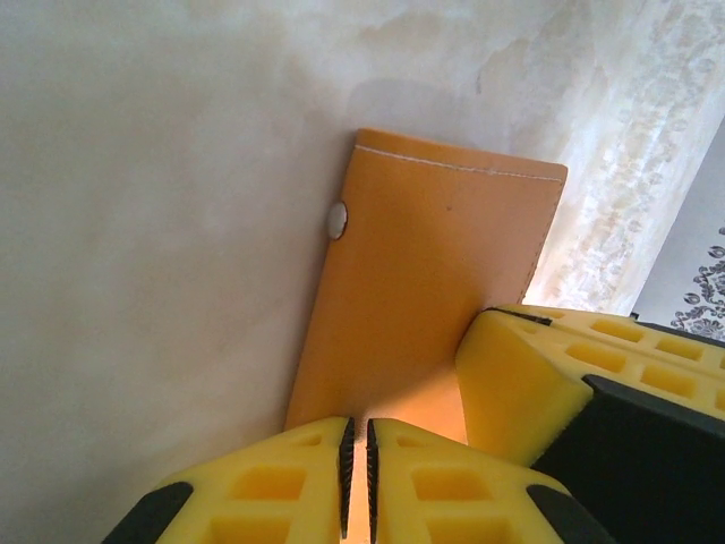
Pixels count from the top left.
### What is the distance between the camera and the point at <372, 167>? In m, please. Format: JSON
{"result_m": 0.07}

### please estimate depth for the point at <220, 22>
In m, please. Format: JSON
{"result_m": 0.05}

### Estimate the distance between the camera and the point at <177, 444>. In m, please. Format: JSON
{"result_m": 0.08}

### How far off is the point at <220, 22> from the point at <284, 139>? In m, please. Format: JSON
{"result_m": 0.02}

